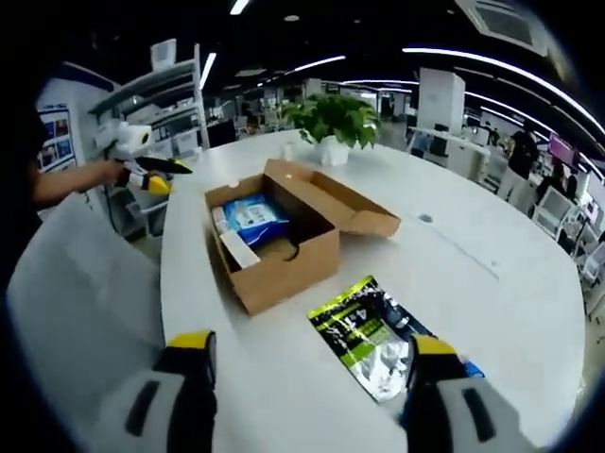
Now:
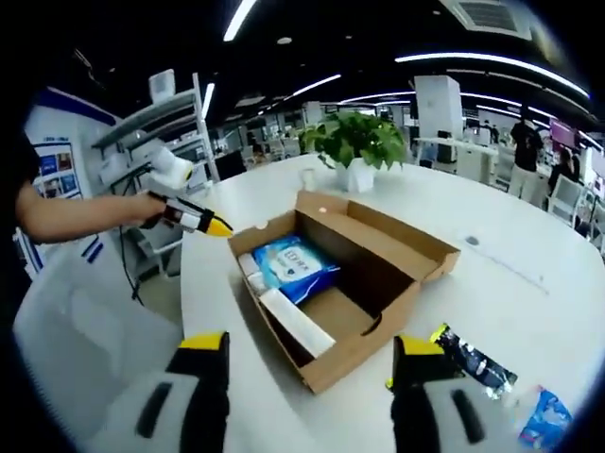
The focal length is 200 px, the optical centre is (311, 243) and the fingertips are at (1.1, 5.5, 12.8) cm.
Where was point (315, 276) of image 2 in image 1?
[267, 225]
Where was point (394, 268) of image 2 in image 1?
[323, 218]
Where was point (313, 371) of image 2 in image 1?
[241, 282]
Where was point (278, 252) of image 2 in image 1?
[245, 207]
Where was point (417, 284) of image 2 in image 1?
[335, 230]
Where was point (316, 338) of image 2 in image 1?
[251, 261]
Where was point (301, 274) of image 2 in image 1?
[257, 223]
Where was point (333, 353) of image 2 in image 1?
[257, 268]
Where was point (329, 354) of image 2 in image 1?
[254, 268]
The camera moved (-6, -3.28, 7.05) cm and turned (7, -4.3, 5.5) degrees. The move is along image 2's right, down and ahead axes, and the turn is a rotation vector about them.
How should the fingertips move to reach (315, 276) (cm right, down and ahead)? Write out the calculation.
Match in image 1: (267, 225)
Lens distortion: small
Corrected for the turn = (267, 225) rotated by (-7, 4.3, -5.5) degrees = (282, 253)
Disparity in x = 282 - 315 = -33 px
Pixels from centre = 282 - 311 = -29 px
Depth = (focal length * move right - pixels from centre * move ahead) / disparity = (200 * (-6) - (-29) * 7.05) / (-33) = (-1200 - (-204.45)) / (-33) = -995.55 / (-33) = 30.2 cm
Right of the camera ~ 0.7 cm
Down from the camera ~ 5.2 cm
From the fingertips = (right, down, depth) - fingertips = (0.7, 5.2, 30.2) - (1.1, 5.5, 12.8) = (-0.4, -0.3, 17.4) cm
Between the fingers? no
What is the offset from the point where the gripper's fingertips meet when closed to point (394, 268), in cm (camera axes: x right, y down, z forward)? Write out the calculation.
Match in image 1: (323, 218)
Lens distortion: too large to triangulate
Depth ~ 21.7 cm
Right of the camera ~ 9.7 cm
Down from the camera ~ 2.9 cm
From the fingertips = (right, down, depth) - fingertips = (9.7, 2.9, 21.7) - (1.1, 5.5, 12.8) = (8.6, -2.6, 8.9) cm
Between the fingers? no
